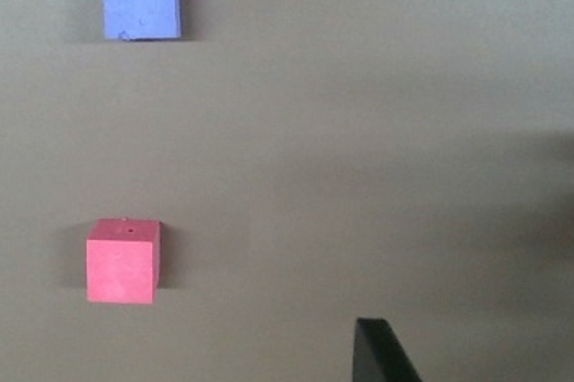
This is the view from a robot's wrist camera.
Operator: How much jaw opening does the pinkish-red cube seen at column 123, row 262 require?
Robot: 66mm
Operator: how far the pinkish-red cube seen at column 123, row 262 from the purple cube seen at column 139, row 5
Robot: 227mm
